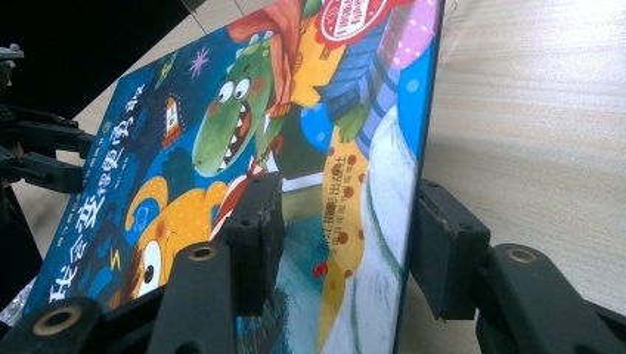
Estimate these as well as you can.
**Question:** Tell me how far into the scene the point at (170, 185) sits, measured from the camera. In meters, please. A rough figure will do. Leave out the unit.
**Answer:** 0.17

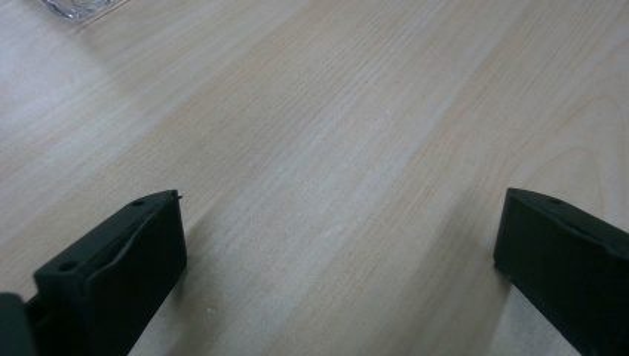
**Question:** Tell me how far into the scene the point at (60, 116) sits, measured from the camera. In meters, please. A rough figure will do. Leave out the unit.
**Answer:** 0.13

